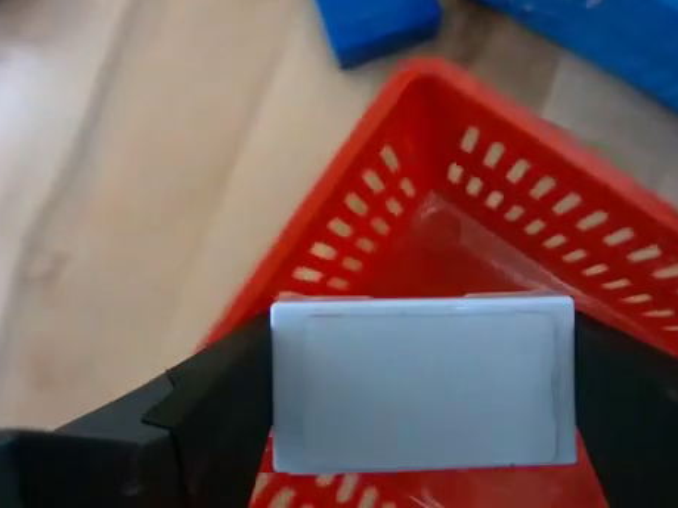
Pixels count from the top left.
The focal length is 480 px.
Question: is the grey-white block near column 424, row 383 thinner than 2 inches across
Answer: Yes.

Question: From this vantage point, how far off is the grey-white block near column 424, row 383? Answer in a sentence.
Answer: The camera is separated from the grey-white block near column 424, row 383 by 3.5 inches.

Question: Can you estimate how long the grey-white block near column 424, row 383 is? Answer in a sentence.
Answer: The longest side of the grey-white block near column 424, row 383 is approximately 2.2 inches.

Question: depth from camera for the red perforated plastic tray near column 448, row 145
Answer in a sentence.
Answer: Measured from the camera, the red perforated plastic tray near column 448, row 145 is 4.7 inches away.

